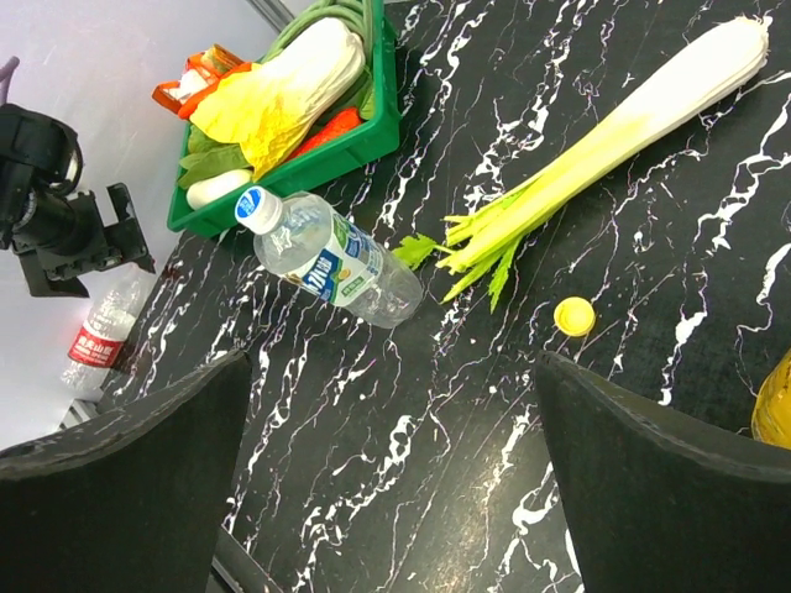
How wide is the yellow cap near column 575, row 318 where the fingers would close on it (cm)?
I'd put it at 3.1cm.
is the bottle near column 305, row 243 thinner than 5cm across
No
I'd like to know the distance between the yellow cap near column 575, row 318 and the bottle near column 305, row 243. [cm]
approx 21.9cm
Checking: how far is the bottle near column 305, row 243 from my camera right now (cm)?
Its depth is about 36.2cm.
